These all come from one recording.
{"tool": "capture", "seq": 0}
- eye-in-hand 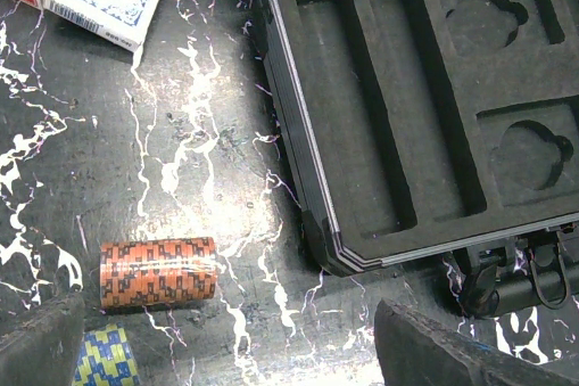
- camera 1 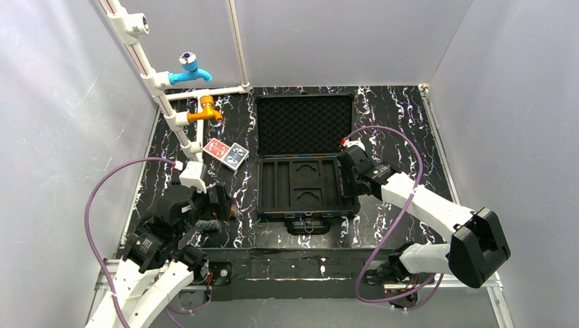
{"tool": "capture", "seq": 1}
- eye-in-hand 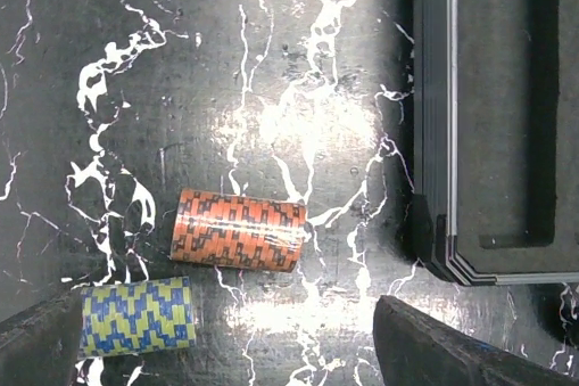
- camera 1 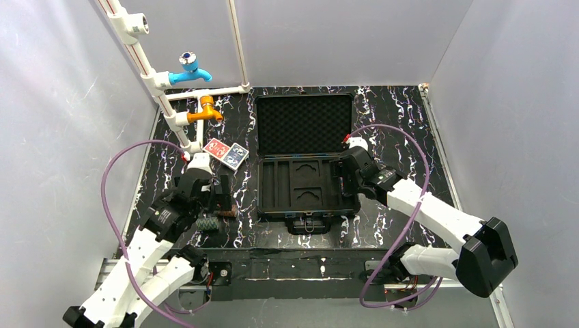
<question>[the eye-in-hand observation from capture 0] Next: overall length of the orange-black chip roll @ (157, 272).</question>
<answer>6.7 centimeters</answer>
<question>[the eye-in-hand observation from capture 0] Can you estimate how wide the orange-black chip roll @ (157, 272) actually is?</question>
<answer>3.9 centimeters</answer>
